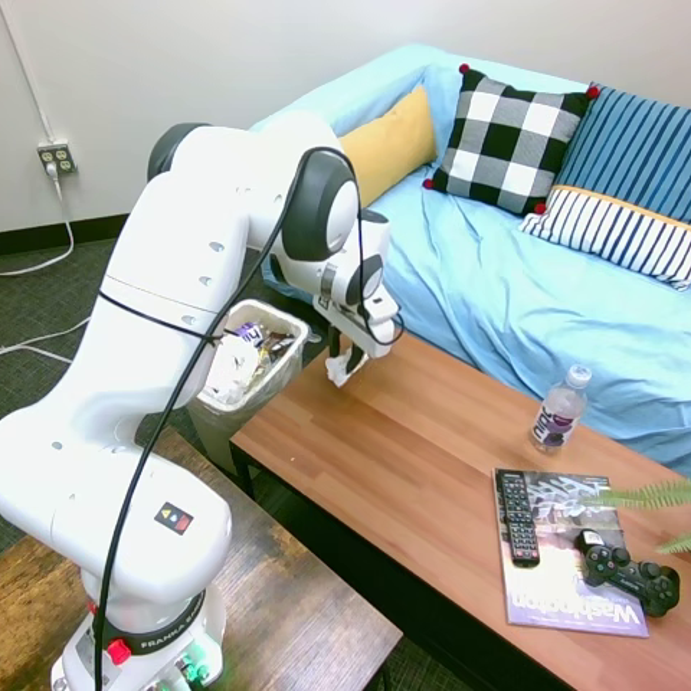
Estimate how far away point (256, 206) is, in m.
0.51
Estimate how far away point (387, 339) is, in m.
1.03
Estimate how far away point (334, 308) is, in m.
1.10
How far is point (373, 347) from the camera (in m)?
1.04
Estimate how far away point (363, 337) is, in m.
1.06
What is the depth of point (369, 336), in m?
1.04
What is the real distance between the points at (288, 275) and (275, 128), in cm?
34.5
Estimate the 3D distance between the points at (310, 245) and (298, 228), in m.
0.02
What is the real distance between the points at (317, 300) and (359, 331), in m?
0.13
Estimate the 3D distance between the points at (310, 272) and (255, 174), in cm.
40.9
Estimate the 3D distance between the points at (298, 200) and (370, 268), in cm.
41.8
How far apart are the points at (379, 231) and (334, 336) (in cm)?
28.1
